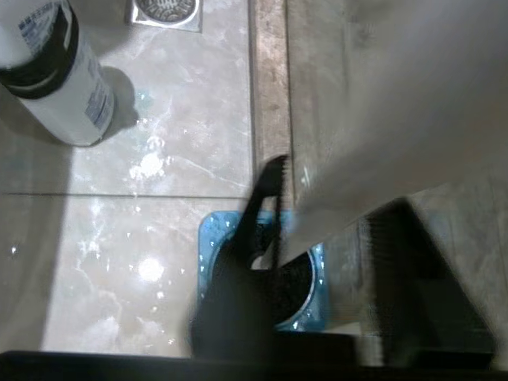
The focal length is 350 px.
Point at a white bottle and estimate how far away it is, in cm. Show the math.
Location: (44, 70)
Edges: (2, 84), (72, 9)
Size in the image = sqrt((72 - 2)^2 + (84 - 9)^2) = 103 px
Real size ≈ 8.3 cm
Distance = focal length * real size / size in the image = 350 * 8.3 / 103 = 28.2 cm
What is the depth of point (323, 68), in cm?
50.3
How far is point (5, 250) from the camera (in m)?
0.377
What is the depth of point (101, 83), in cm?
38.1
